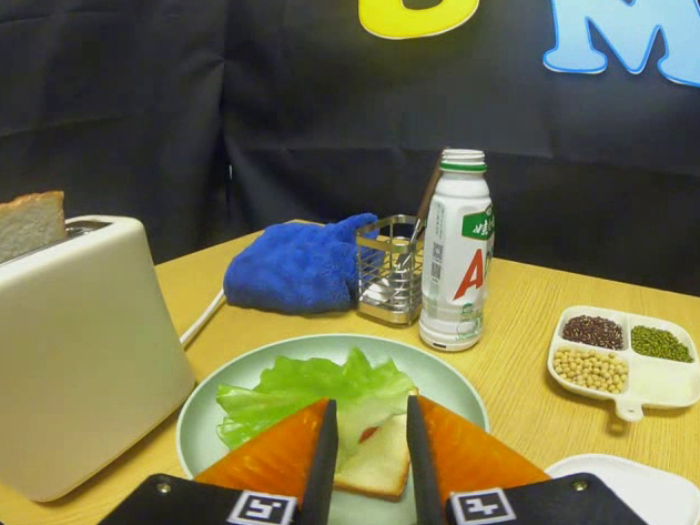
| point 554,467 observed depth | 6.5 in |
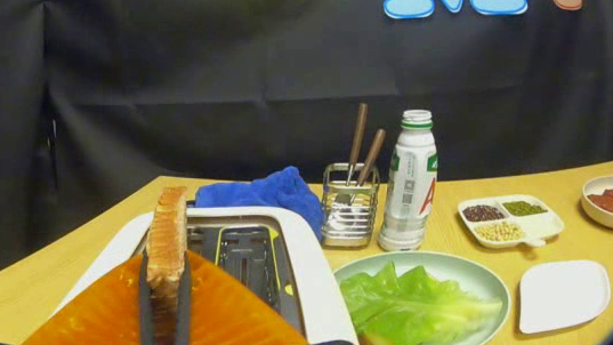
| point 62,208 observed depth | 37.2 in |
